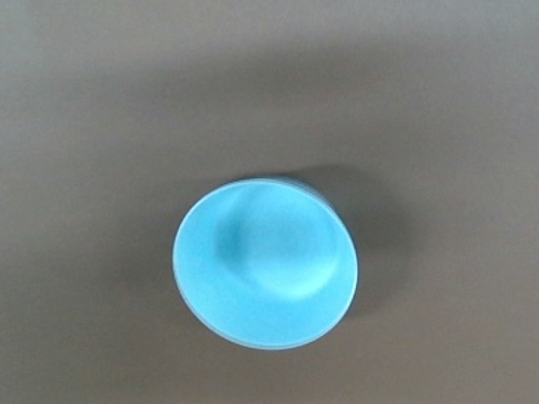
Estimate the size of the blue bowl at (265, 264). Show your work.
Physical span ≈ 12.0 cm
Edges: (173, 263), (356, 263)
Span in the image = 356 − 173 = 183 px
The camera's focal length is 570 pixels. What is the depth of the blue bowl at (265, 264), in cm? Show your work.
Depth = focal length × physical span ÷ span in the image = 570 × 12.0 ÷ 183 = 37.4 cm
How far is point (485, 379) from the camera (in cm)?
44.0
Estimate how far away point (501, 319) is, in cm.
41.9
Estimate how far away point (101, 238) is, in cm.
42.8
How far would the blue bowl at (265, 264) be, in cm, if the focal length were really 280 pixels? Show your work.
Depth = focal length × physical span ÷ span in the image = 280 × 12.0 ÷ 183 = 18.4 cm
